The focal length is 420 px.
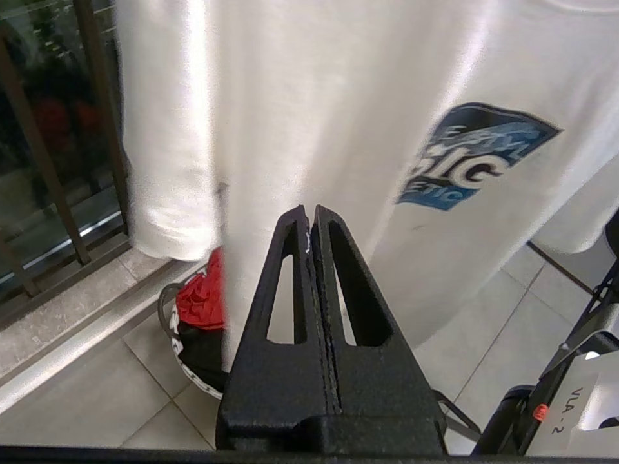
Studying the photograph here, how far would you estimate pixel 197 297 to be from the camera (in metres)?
0.990

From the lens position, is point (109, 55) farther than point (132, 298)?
No

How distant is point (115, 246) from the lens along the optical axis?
3.308ft

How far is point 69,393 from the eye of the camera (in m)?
1.090

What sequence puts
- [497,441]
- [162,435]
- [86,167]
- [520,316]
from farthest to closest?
[520,316], [162,435], [86,167], [497,441]

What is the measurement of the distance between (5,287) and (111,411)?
1.541 feet

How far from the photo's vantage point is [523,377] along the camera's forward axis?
4.749 ft

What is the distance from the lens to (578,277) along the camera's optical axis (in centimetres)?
178.2

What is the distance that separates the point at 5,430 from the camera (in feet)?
3.266

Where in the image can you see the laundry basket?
(200, 387)

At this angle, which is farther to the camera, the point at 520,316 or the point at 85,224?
the point at 520,316

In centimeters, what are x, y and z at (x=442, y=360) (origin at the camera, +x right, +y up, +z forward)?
(44.4, -43.3, 144.2)

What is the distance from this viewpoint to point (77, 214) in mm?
869

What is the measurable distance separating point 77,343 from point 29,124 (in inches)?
25.95

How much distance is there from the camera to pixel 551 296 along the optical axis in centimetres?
169.5

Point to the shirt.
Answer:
[342, 96]

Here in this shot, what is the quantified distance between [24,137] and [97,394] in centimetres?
77.6

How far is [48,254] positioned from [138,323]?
0.396 metres

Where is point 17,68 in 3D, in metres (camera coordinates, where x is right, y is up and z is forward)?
(-0.425, 0.239, 0.572)
